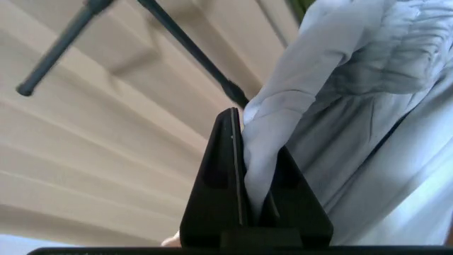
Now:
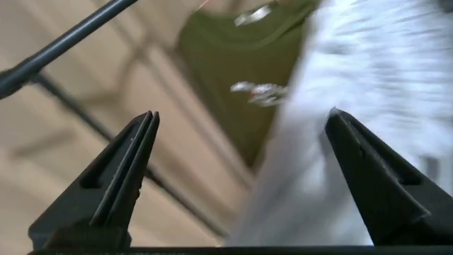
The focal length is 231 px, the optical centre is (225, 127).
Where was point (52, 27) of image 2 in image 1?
out of view
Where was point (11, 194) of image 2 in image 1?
[116, 109]
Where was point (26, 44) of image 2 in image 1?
out of view
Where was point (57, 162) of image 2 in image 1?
[149, 82]
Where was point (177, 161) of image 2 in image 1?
[259, 84]
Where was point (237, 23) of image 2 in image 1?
out of view
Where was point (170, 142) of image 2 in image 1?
[254, 64]
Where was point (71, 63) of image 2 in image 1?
out of view
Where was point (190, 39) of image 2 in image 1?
out of view
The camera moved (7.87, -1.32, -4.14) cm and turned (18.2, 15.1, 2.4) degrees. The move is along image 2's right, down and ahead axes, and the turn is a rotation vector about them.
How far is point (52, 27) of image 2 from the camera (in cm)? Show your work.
In image 1: out of view, so can't triangulate
Estimated depth ~ 51.2 cm
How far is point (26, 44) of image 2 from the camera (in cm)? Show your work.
In image 1: out of view, so can't triangulate
Estimated depth ~ 49.7 cm
